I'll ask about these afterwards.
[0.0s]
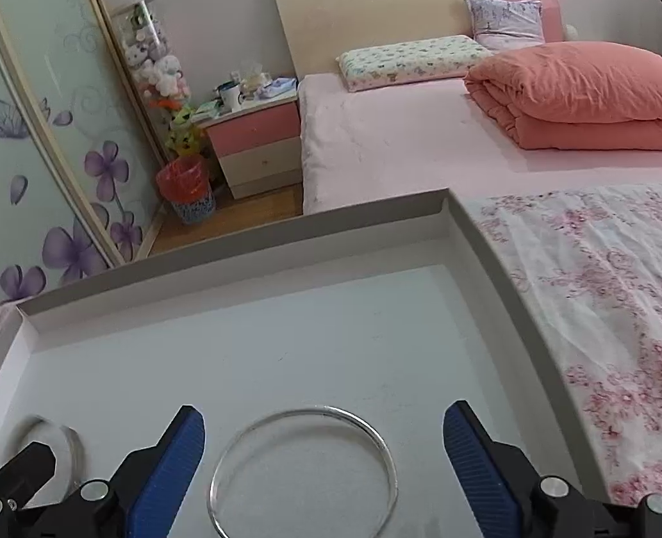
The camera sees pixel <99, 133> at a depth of 58.9 inches.
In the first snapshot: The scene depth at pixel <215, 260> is 9.2 inches.
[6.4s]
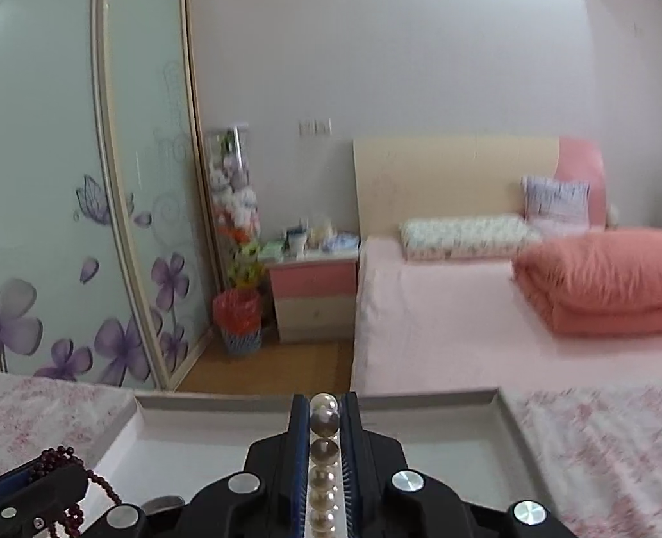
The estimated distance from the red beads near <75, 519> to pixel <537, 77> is 97.7 inches.
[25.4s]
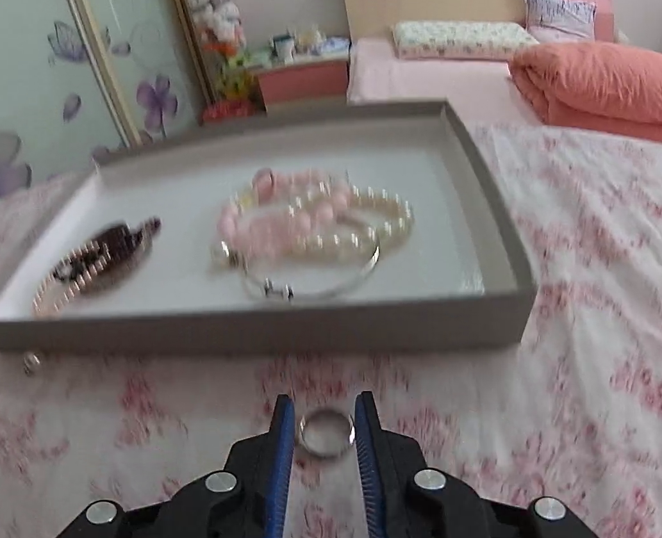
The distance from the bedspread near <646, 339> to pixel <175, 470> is 8.6 inches.
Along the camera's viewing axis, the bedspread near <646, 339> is 5.5 inches out.
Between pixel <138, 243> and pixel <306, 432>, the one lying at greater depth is pixel <138, 243>.
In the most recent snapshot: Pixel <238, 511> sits 2.7 inches from the camera.
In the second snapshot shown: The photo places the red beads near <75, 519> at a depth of 4.8 inches.
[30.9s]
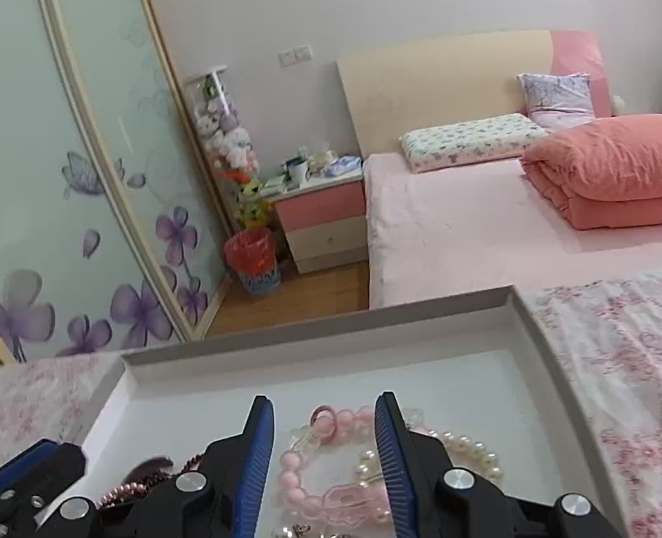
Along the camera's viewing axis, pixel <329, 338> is 11.0 inches out.
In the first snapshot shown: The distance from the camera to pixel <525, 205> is 9.7 inches.
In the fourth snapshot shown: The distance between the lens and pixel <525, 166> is 51.0 inches.
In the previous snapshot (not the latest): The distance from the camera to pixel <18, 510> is 4.7 inches.
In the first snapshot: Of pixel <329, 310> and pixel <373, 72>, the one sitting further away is pixel <373, 72>.
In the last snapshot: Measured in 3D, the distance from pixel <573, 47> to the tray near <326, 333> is 88.8 inches.
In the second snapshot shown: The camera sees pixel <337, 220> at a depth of 86.9 inches.
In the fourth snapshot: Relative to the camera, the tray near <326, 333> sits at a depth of 11.0 inches.
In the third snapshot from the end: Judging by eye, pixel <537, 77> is 72.9 inches from the camera.
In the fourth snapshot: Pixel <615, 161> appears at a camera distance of 31.8 inches.
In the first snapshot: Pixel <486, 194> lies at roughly 31.8 inches from the camera.
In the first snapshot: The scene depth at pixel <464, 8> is 62.8 inches.
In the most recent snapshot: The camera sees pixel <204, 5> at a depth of 68.6 inches.
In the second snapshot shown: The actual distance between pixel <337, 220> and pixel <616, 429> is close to 79.1 inches.
